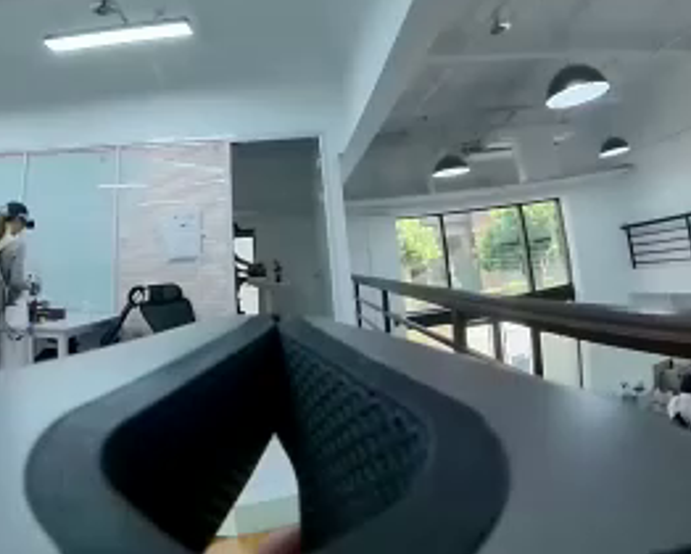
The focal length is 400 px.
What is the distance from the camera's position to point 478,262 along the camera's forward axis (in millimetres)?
7029

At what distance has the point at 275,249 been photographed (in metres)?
6.385

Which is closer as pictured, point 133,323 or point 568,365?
point 133,323

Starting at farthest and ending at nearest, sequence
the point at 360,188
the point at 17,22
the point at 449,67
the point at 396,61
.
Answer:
the point at 360,188, the point at 449,67, the point at 17,22, the point at 396,61

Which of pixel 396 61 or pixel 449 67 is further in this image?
pixel 449 67

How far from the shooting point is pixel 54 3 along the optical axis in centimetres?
233.3

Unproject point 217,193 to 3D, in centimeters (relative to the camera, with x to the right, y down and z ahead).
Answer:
(-116.0, -71.3, 345.3)

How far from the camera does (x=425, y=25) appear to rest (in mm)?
1484

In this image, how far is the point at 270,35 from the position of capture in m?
3.412

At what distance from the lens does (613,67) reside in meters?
4.671

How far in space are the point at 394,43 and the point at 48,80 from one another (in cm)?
375.4

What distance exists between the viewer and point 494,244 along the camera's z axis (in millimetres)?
7068

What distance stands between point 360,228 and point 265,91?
132.28 inches

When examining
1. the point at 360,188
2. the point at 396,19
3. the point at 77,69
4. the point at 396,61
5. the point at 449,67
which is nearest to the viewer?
the point at 396,19

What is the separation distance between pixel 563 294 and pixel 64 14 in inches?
337.71

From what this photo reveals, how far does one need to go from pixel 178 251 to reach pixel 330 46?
2514mm

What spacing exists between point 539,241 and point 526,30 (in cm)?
427.7

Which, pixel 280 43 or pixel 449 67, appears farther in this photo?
pixel 449 67

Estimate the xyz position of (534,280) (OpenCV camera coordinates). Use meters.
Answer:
(3.366, 0.210, 7.223)

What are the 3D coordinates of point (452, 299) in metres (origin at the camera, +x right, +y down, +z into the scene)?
(0.432, 0.100, 1.688)

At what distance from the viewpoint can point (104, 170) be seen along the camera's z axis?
3252 millimetres

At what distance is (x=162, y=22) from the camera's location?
6.847 feet

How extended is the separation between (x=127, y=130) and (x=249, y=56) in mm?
1441
